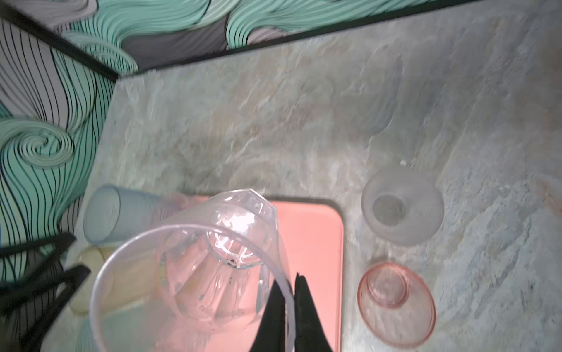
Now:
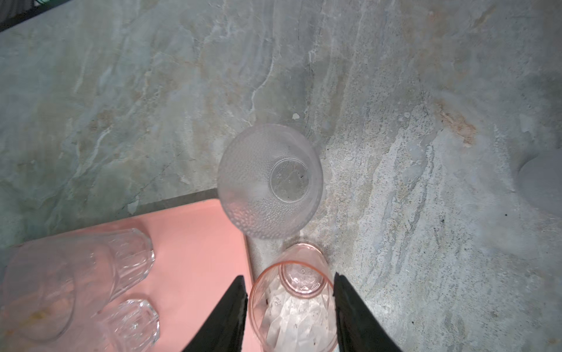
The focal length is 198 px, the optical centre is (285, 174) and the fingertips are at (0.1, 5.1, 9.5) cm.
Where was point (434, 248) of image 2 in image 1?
[518, 308]
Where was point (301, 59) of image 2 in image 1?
[416, 121]
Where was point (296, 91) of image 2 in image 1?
[407, 144]
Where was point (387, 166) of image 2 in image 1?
[481, 223]
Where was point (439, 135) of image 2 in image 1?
[538, 212]
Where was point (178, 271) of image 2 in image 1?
[284, 252]
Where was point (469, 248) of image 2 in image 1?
[558, 321]
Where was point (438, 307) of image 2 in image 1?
out of view
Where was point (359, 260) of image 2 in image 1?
[440, 294]
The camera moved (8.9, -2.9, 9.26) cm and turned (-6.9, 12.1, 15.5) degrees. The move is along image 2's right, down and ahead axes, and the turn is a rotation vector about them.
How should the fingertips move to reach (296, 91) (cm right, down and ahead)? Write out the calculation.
Match in image 1: (407, 144)
Lens distortion: small
With the camera's turn undone = (407, 144) rotated by (6.9, -12.1, -15.5) degrees = (344, 99)
Disparity in x = 344 - 296 = 48 px
Pixels from centre = 344 - 285 = 59 px
Depth = (focal length × move right - pixels from centre × move ahead) / disparity = (198 × 8.9 - 59 × 9.26) / 48 = (1762.2 - 546.34) / 48 = 1215.86 / 48 = 25.3 cm
Right of the camera ≈ 1.4 cm
Down from the camera ≈ -9.8 cm
From the fingertips = (right, down, depth) - fingertips = (1.4, -9.8, 25.3) - (0.1, 5.1, 9.5) = (1.3, -14.9, 15.8) cm
Would the fingertips close on that exact spot? no
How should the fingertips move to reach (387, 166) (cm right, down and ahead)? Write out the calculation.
Match in image 1: (481, 223)
Lens distortion: small
With the camera's turn undone = (481, 223) rotated by (6.9, -12.1, -15.5) degrees = (413, 153)
Disparity in x = 413 - 387 = 26 px
Pixels from centre = 413 - 285 = 128 px
Depth = (focal length × move right - pixels from centre × move ahead) / disparity = (198 × 8.9 - 128 × 9.26) / 26 = (1762.2 - 1185.28) / 26 = 576.92 / 26 = 22.2 cm
Right of the camera = (x - centre x) × depth / focal length = (387 - 285) × 22.2 / 198 = 11.4 cm
Down from the camera = (y - centre y) × depth / focal length = (166 - 174) × 22.2 / 198 = -0.9 cm
From the fingertips = (right, down, depth) - fingertips = (11.4, -0.9, 22.2) - (0.1, 5.1, 9.5) = (11.3, -6.0, 12.7) cm
Would the fingertips close on that exact spot? no
